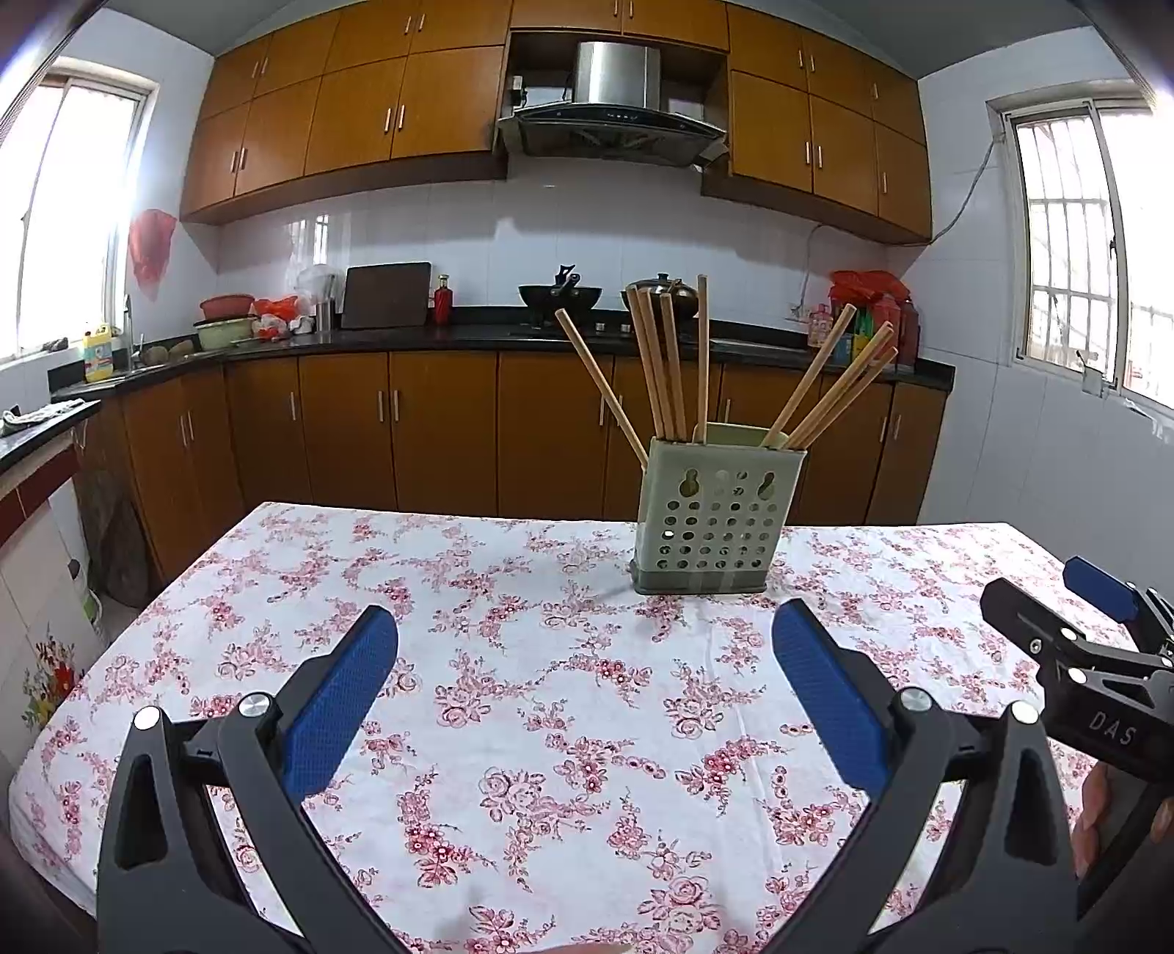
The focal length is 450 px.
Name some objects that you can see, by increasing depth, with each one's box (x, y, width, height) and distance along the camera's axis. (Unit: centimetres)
1. white floral tablecloth: [10, 504, 1117, 450], 22.8 cm
2. wooden chopstick: [784, 321, 110, 128], 27.2 cm
3. stainless steel range hood: [497, 42, 231, 125], 122.1 cm
4. wooden kitchen cabinet: [729, 71, 83, 121], 132.0 cm
5. wooden kitchen cabinet: [225, 357, 88, 153], 137.2 cm
6. wooden kitchen cabinet: [875, 124, 57, 113], 139.3 cm
7. wooden kitchen cabinet: [298, 352, 97, 158], 140.3 cm
8. wooden kitchen cabinet: [390, 352, 107, 164], 144.4 cm
9. wooden kitchen cabinet: [497, 352, 110, 168], 150.6 cm
10. wooden kitchen cabinet: [867, 383, 81, 142], 161.7 cm

